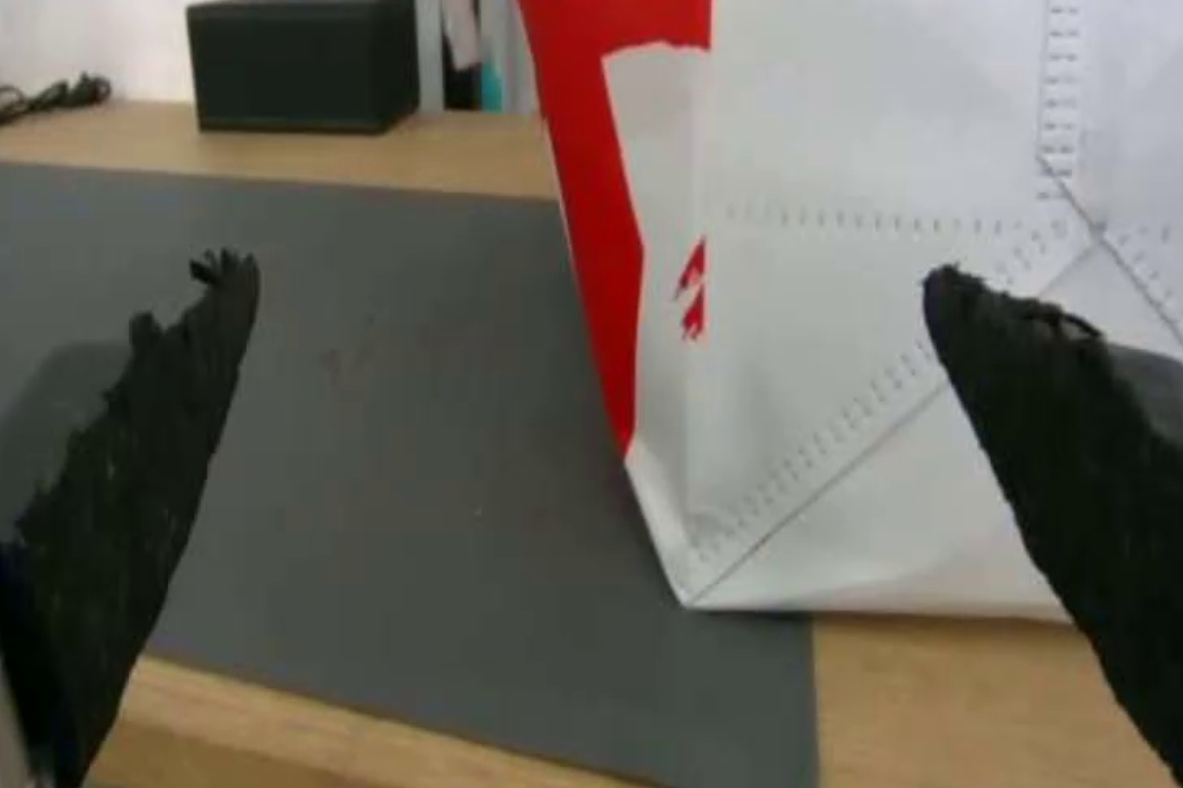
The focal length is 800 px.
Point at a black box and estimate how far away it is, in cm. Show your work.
Location: (284, 61)
Edges: (194, 64), (417, 61)
Span in the image = √((417 - 194)² + (64 - 61)²) = 223 px
Actual span ≈ 22.7 cm
Depth = focal length × actual span / span in the image = 800 × 22.7 / 223 = 81.4 cm
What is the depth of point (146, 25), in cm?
95.9
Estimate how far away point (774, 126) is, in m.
0.231
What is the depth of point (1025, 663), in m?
0.244
